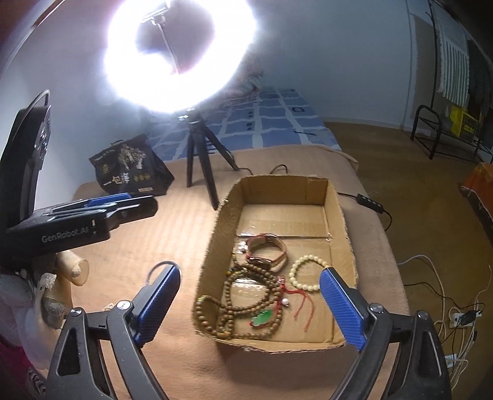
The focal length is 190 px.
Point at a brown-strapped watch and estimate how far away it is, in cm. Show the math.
Location: (274, 266)
Endpoints: (245, 244), (287, 257)
Size in pixels = sqrt((287 - 245)^2 + (257 - 244)^2) = 44 px
True size ≈ 6.4 cm
Depth = focal length * true size / size in pixels = 190 * 6.4 / 44 = 27.6 cm
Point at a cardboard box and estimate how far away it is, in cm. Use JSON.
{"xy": [296, 209], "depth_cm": 34.0}
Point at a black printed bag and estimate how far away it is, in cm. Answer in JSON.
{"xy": [129, 166], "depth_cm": 41.0}
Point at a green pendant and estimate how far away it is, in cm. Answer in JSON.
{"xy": [262, 318], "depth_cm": 21.5}
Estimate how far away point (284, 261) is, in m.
0.273
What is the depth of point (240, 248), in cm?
30.2
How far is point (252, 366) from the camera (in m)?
0.181
